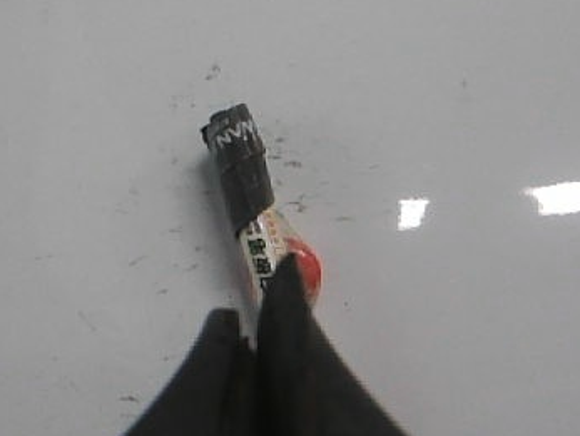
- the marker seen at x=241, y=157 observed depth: 30.6 centimeters
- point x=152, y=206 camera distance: 33.6 centimeters
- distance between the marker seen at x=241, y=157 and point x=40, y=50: 10.8 centimeters
